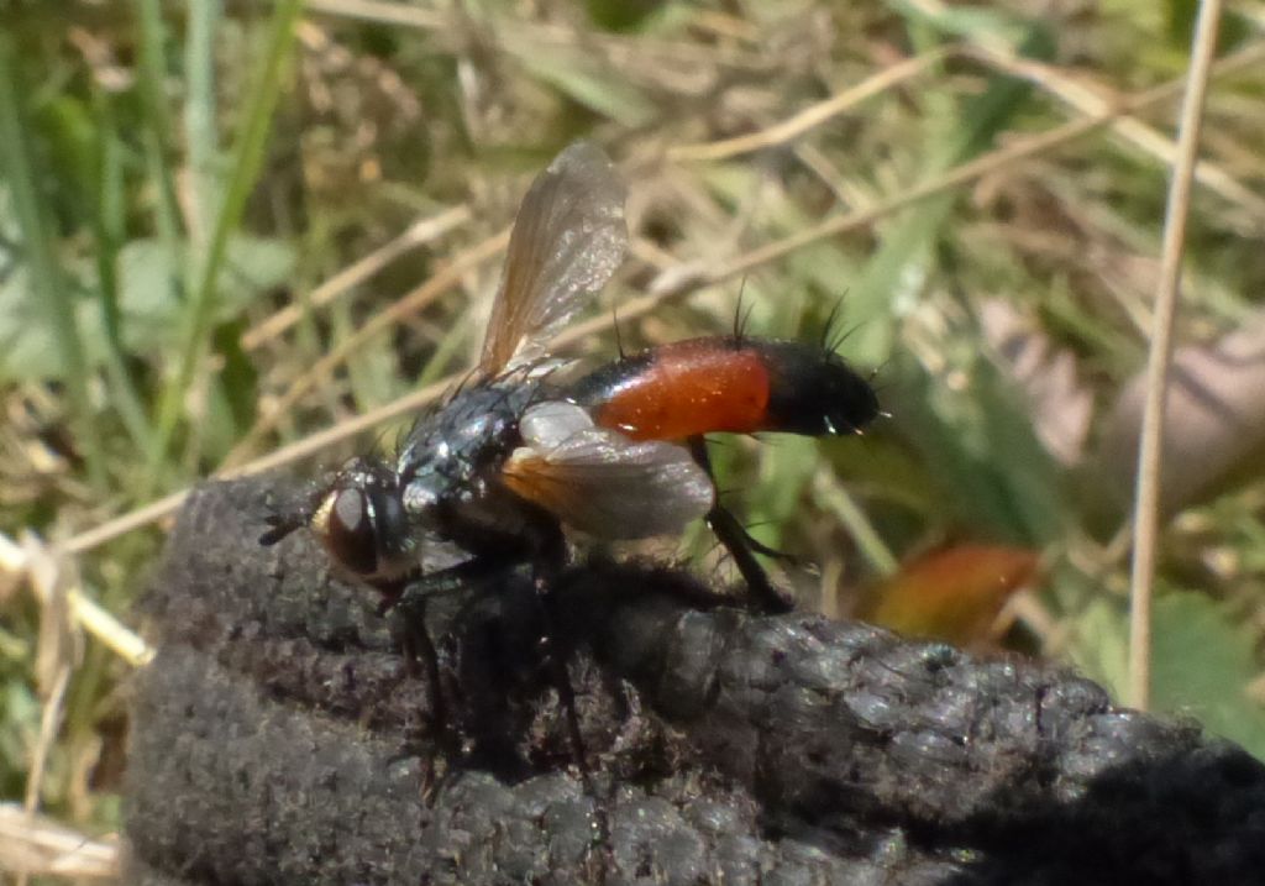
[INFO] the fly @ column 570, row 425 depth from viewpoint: 4 cm
